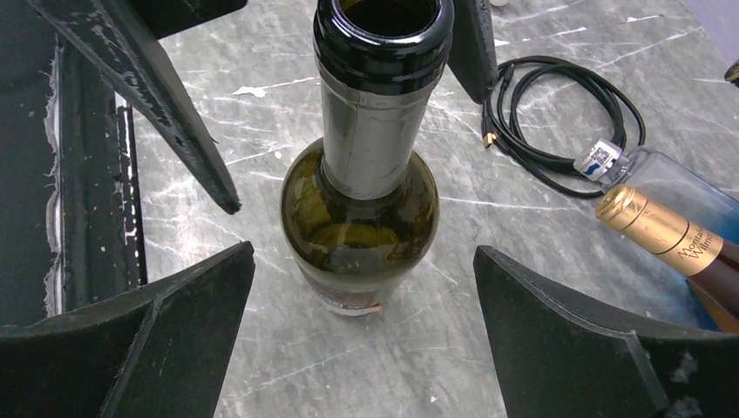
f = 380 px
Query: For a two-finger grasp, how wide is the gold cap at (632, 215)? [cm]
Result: The physical width of the gold cap at (632, 215) comes out to 2.6 cm.
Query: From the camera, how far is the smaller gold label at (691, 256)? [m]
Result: Seen from the camera, the smaller gold label at (691, 256) lies at a depth of 0.221 m.
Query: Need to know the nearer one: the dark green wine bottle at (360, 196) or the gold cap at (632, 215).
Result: Between the gold cap at (632, 215) and the dark green wine bottle at (360, 196), the nearer to the camera turns out to be the dark green wine bottle.
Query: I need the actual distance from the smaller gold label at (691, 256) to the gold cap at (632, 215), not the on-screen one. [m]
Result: A string stretched from the smaller gold label at (691, 256) to the gold cap at (632, 215) would measure 0.039 m.
